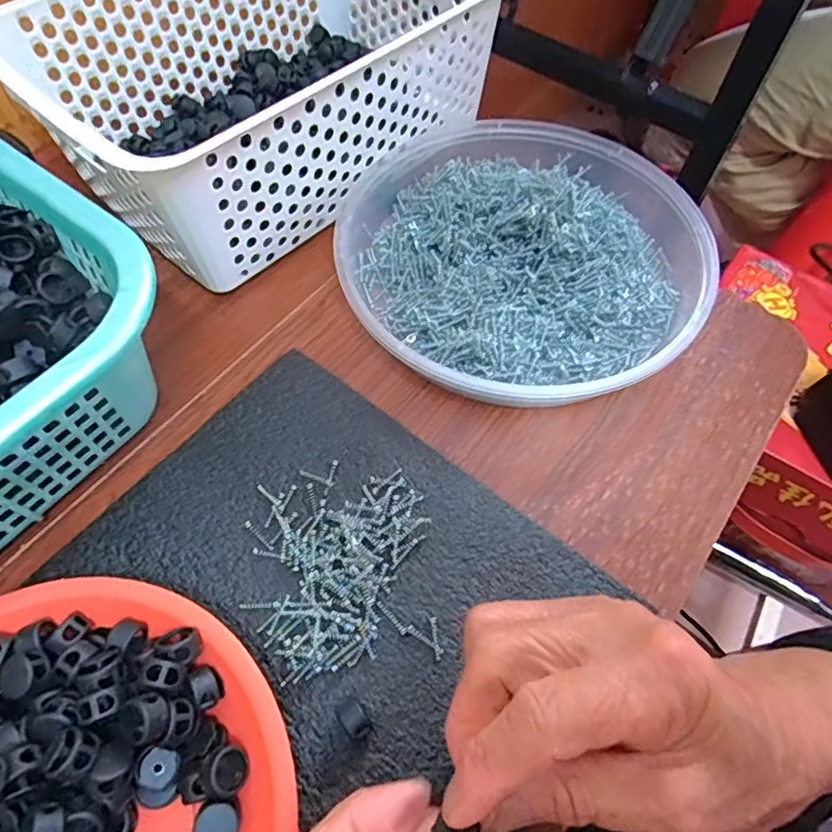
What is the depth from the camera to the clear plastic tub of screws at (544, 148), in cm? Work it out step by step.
Edge pixels: (332, 258), (718, 258)
Real size across the view ≈ 25.5 cm
Size in pixels = 718 - 332 = 386 px
Focal length ≈ 570 px
Distance = focal length · real size / size in pixels = 570 · 25.5 / 386 = 37.7 cm
